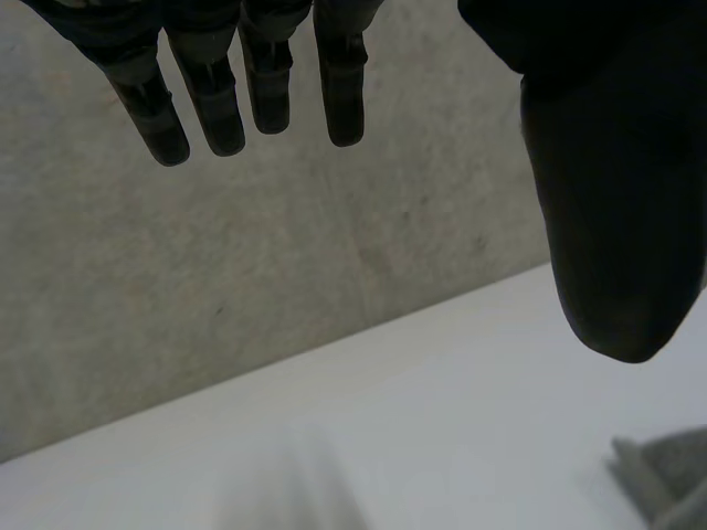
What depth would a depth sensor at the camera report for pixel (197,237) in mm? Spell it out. Five hundred ninety-five millimetres.
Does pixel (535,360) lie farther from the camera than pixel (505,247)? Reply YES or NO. NO.
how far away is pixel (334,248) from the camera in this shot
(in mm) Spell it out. Six hundred fifty-one millimetres.
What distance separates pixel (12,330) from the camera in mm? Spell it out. Five hundred forty-five millimetres.
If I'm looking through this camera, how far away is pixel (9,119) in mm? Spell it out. Five hundred twenty-two millimetres.
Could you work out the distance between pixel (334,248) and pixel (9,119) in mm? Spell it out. Four hundred thirty-six millimetres.
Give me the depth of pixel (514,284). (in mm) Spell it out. Six hundred ninety millimetres.
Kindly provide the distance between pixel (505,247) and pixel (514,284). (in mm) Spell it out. Seventy-three millimetres.
